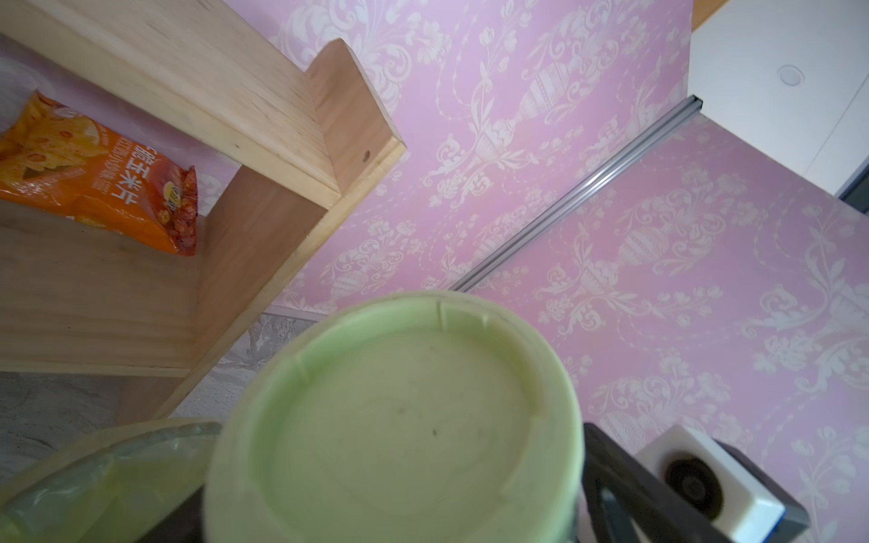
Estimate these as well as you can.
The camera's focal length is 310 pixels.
[request] How much should the claw move across and up or down to aim at the orange snack bag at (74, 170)?
A. 0.30 meters left, 0.04 meters up
B. 0.30 meters right, 0.04 meters down
C. 0.30 meters right, 0.04 meters up
D. 0.30 meters left, 0.04 meters down
[reply] A. 0.30 meters left, 0.04 meters up
